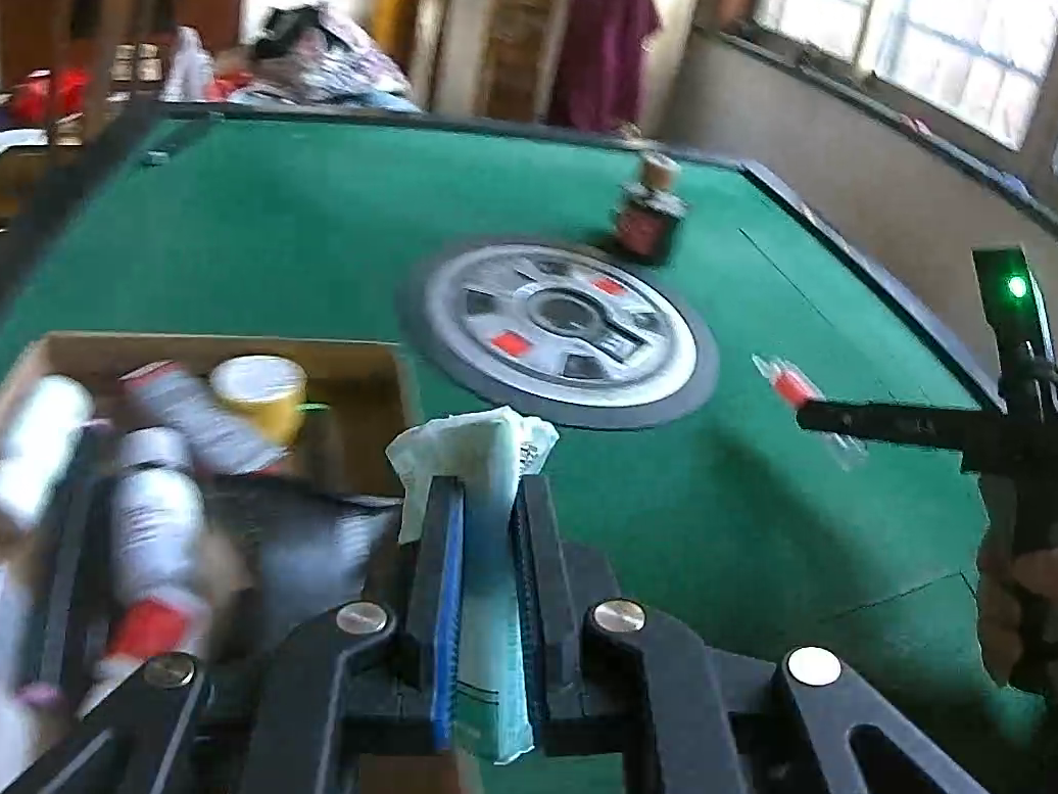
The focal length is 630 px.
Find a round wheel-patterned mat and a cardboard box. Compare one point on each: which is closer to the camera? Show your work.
Round wheel-patterned mat: at (559, 333), depth ≈ 41.9 cm
Cardboard box: at (329, 359), depth ≈ 30.9 cm
Compare the depths: 30.9 < 41.9
Closer to the camera: cardboard box
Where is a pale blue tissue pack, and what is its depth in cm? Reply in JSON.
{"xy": [482, 461], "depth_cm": 11.8}
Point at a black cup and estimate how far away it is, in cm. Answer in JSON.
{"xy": [645, 226], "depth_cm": 51.3}
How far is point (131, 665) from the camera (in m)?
0.154
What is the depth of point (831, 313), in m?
0.531
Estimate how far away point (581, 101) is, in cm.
135.1
